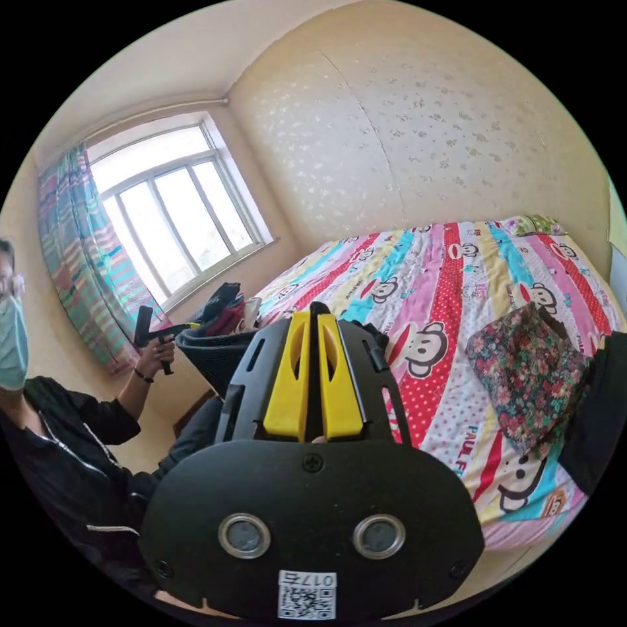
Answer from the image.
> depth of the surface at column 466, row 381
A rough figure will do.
approximately 13in
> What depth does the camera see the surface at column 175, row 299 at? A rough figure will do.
approximately 59in
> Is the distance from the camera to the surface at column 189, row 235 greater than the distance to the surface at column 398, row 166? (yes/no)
yes
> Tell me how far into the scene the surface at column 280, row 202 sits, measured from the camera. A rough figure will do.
approximately 81in
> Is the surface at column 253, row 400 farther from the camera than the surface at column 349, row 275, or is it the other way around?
the surface at column 349, row 275
